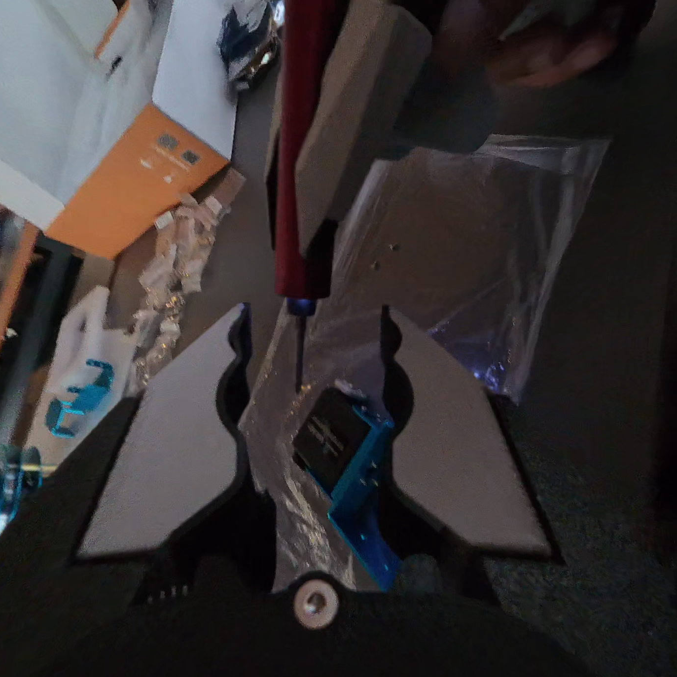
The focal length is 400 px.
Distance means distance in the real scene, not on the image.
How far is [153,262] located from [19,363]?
3.277ft

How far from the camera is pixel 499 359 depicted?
183 mm

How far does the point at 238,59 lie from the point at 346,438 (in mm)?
416

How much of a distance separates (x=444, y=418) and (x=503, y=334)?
11.3cm

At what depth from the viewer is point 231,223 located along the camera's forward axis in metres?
0.372

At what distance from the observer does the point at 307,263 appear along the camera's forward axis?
0.423ft

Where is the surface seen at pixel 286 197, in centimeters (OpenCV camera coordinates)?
(-1.7, -4.4, 12.5)

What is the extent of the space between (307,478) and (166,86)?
0.362 metres

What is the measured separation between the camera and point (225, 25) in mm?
403

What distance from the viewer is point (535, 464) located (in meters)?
0.077

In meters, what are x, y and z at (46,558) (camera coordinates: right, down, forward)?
(-0.044, 0.033, 0.058)

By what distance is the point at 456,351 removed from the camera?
0.197 meters

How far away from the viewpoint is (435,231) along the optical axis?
8.84 inches

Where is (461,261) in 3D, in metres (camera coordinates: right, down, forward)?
(0.063, -0.040, 0.209)

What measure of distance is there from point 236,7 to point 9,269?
1.028m

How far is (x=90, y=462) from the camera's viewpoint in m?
0.073

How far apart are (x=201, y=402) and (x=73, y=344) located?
0.574m

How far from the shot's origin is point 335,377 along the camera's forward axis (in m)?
0.240
